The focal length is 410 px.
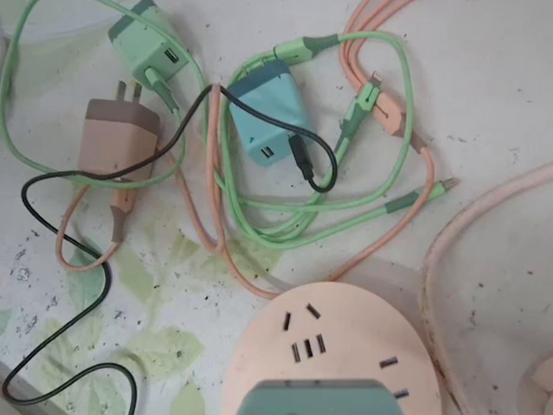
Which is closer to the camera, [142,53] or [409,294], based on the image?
[409,294]

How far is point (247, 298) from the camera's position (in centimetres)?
23.4

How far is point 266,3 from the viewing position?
11.76 inches

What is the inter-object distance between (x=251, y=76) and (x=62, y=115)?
0.600 ft

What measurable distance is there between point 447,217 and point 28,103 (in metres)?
0.35

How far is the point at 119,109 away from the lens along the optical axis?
0.899ft

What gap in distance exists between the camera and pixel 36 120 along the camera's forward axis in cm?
35.7

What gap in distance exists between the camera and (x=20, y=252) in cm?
31.7

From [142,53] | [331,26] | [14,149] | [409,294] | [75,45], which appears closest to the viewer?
[409,294]

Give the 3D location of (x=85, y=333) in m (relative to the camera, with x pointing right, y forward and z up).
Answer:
(-0.120, 0.271, -0.076)

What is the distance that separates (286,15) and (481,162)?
16.5cm

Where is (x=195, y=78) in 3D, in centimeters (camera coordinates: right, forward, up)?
(-5.6, 30.3, 8.5)

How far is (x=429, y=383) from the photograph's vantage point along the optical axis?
0.16 metres

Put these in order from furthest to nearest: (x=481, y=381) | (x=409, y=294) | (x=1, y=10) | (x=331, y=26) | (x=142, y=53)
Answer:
(x=1, y=10)
(x=142, y=53)
(x=331, y=26)
(x=409, y=294)
(x=481, y=381)

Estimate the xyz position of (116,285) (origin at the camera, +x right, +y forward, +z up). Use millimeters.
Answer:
(-101, 273, -48)

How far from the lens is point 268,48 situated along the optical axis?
0.28 m

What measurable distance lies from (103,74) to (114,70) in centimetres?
1.0

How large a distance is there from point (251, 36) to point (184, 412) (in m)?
0.23

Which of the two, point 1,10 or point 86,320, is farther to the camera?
point 1,10

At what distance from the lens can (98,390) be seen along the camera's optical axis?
25.4 centimetres

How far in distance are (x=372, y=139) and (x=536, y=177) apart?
0.289 ft

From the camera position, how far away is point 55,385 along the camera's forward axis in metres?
0.27

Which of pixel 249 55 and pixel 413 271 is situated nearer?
pixel 413 271
